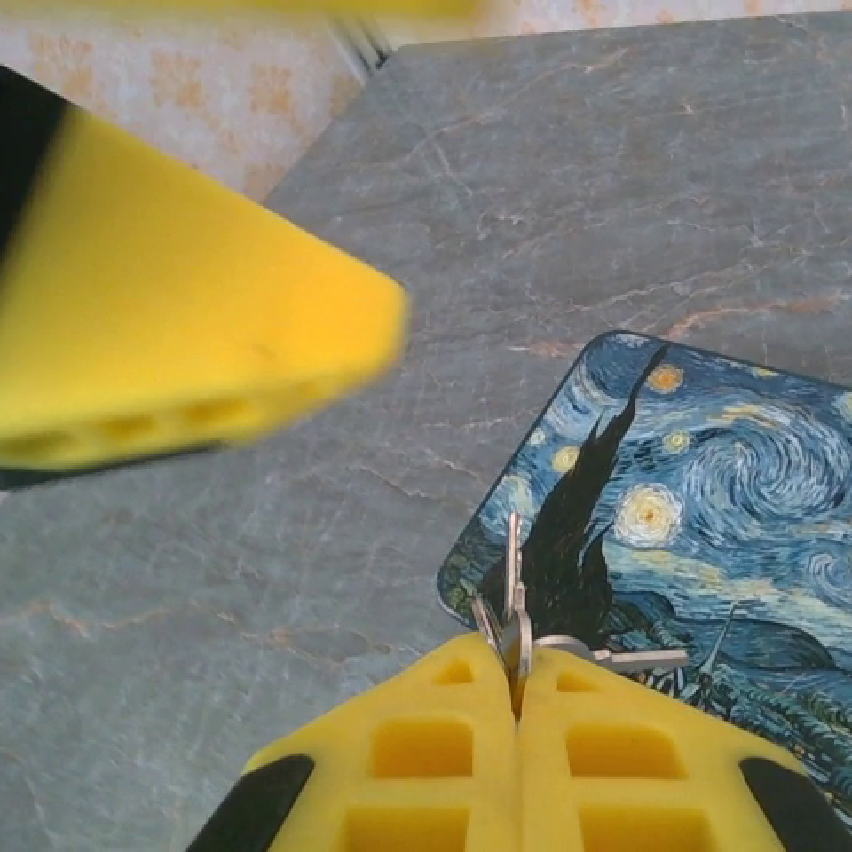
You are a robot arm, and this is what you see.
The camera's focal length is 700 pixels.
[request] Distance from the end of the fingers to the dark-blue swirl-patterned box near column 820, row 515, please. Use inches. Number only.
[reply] 5.7
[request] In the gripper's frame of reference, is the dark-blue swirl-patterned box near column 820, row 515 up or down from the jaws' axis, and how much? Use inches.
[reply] 1.7 down
